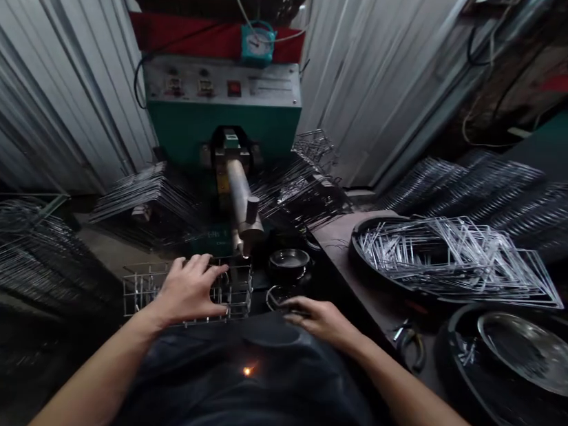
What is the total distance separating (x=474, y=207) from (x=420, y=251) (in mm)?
835

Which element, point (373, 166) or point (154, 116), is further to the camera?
point (373, 166)

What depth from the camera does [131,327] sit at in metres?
0.251

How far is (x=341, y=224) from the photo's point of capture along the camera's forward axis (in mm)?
912

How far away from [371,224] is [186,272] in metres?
0.725

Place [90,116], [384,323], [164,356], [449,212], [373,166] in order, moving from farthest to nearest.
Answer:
1. [373,166]
2. [449,212]
3. [90,116]
4. [384,323]
5. [164,356]

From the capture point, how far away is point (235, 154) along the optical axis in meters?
0.518

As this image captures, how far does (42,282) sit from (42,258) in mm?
124

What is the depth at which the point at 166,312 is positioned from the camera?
0.881ft

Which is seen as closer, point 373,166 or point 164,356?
point 164,356

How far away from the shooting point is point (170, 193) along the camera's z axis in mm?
477

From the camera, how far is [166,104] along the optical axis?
0.473 metres

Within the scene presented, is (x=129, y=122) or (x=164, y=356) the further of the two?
(x=129, y=122)

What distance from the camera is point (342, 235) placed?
33.65 inches

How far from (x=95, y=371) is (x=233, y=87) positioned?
0.677 meters

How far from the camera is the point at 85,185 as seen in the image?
121.2cm

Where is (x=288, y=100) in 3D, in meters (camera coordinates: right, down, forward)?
(0.006, -0.349, 0.541)

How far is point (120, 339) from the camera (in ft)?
0.772

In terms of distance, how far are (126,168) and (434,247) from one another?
154.5 cm

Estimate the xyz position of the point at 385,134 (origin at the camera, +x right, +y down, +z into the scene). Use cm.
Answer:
(61.7, -64.7, 149.6)

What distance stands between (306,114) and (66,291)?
147.2 cm

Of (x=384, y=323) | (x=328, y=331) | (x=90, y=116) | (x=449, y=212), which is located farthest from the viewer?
(x=449, y=212)

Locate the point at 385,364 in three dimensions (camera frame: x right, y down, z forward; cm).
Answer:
(13.3, 26.7, 29.5)
